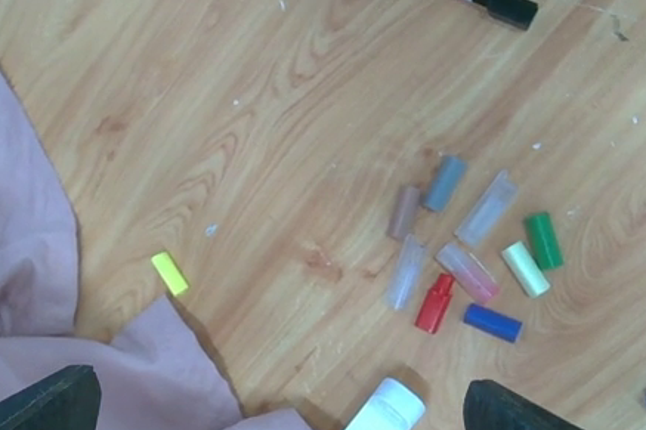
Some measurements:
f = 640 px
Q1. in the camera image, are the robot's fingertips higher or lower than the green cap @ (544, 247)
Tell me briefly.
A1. In the camera image, the robot's fingertips appear lower than the green cap @ (544, 247).

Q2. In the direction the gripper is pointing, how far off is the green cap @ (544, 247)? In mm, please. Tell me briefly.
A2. 161 millimeters.

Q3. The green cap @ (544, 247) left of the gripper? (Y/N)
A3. N

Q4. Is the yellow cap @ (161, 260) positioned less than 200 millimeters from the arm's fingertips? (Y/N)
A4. N

